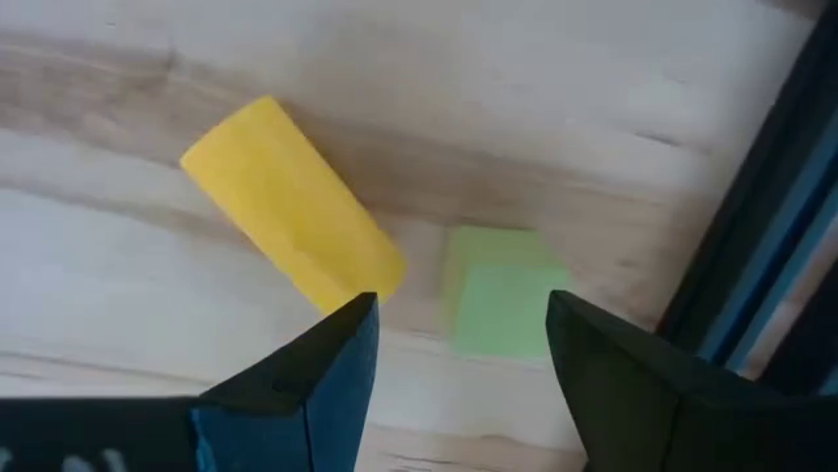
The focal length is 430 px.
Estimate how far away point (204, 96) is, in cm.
11.9
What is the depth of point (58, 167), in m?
0.123
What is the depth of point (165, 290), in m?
0.141
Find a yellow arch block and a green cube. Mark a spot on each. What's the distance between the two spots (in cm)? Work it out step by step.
Yellow arch block: pixel (254, 163), depth: about 10.3 cm
Green cube: pixel (504, 270), depth: about 11.6 cm
Offset across the image: about 6.9 cm
Depth offset = 11.6 - 10.3 = 1.3 cm
Straight-line distance = sqrt(offset across the image^2 + depth offset^2) = sqrt(6.9^2 + 1.3^2) = 7.0 cm
